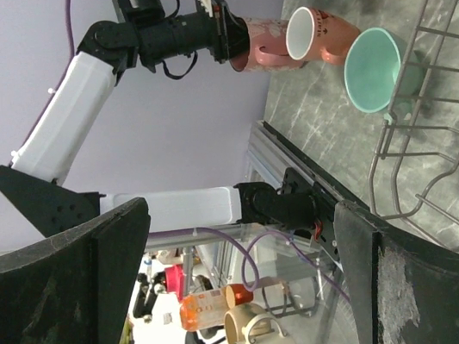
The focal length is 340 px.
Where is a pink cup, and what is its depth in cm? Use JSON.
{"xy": [268, 53], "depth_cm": 53.7}
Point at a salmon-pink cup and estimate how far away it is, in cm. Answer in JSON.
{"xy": [318, 34], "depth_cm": 43.4}
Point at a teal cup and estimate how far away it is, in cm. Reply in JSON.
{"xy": [375, 56], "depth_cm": 41.2}
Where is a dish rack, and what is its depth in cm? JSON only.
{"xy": [443, 159], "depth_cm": 36.7}
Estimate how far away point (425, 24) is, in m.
0.38
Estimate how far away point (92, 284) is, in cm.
9.7
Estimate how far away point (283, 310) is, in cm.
71.6
